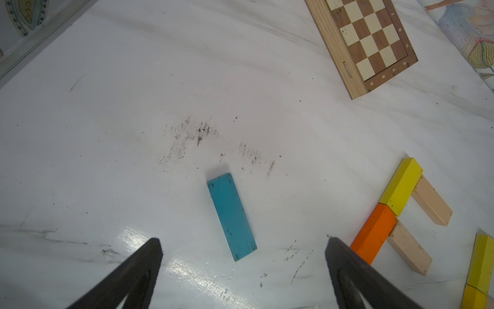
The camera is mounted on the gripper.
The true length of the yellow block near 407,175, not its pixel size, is 8.7 cm.
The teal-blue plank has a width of 2.9 cm.
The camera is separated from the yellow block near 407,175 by 26.9 cm.
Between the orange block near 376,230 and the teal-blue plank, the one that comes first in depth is the teal-blue plank.
